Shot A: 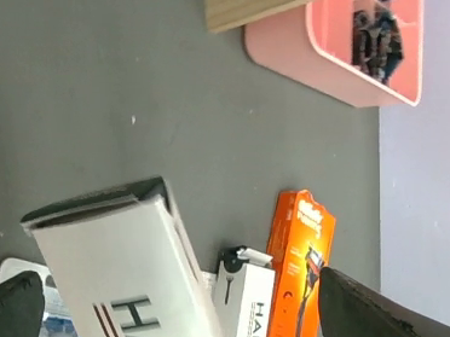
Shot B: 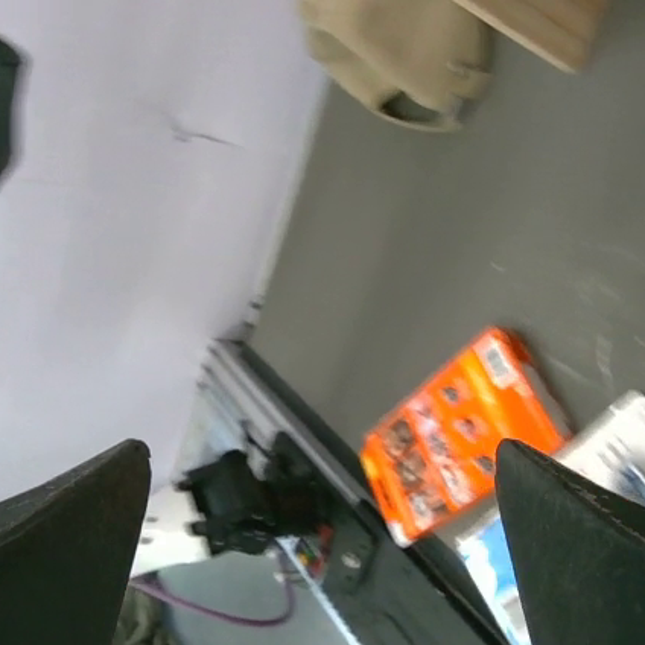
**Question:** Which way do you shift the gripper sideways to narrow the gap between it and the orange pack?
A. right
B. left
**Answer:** A.

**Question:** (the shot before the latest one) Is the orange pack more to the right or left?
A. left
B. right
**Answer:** B.

